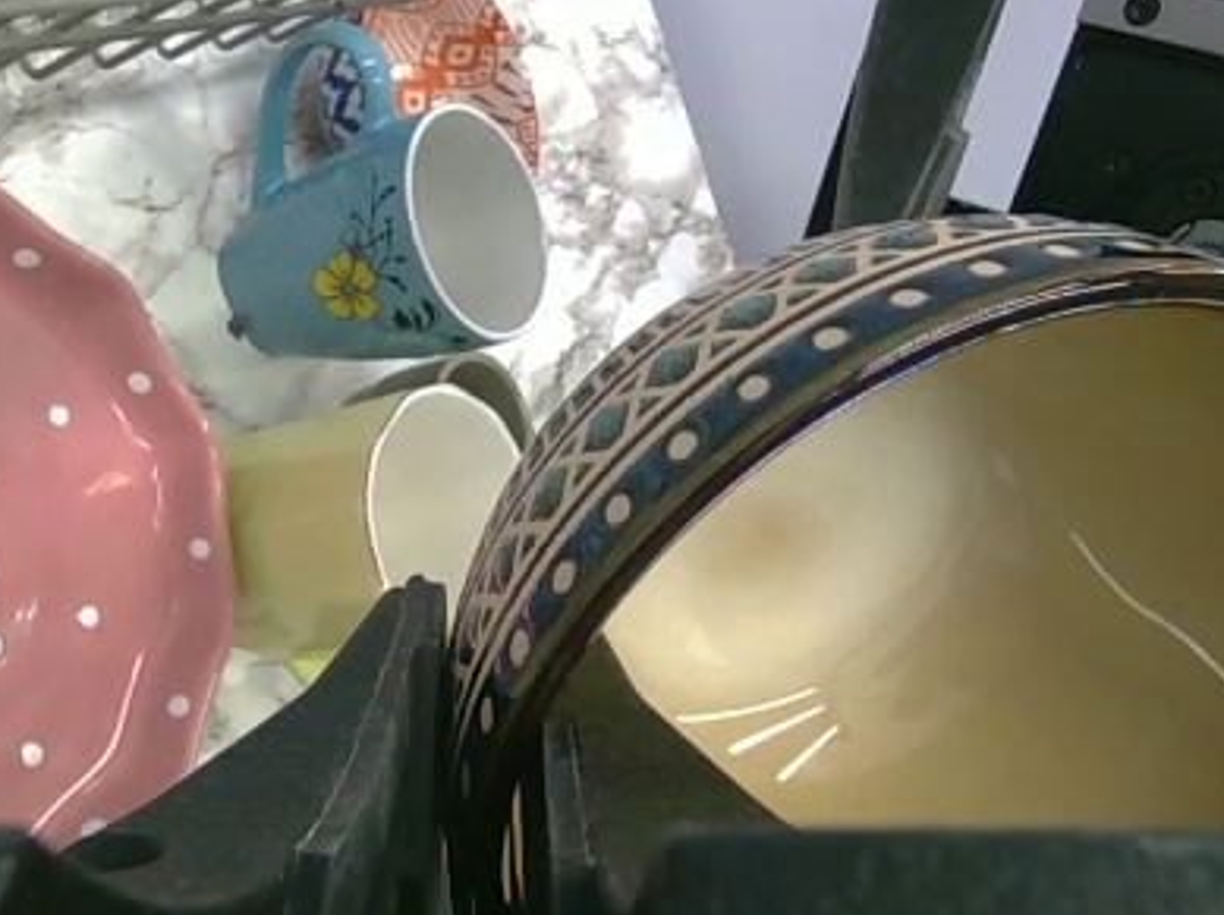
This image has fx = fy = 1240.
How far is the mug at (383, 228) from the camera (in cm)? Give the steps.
Actual span: about 9.5 cm
Opposite edges: (383, 73), (383, 356)
Apparent span = 356 - 73 = 283 px
Depth = focal length * actual span / apparent span = 1240 * 9.5 / 283 = 41.6 cm
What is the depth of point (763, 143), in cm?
83.5
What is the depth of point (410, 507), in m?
0.385
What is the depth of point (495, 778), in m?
0.105
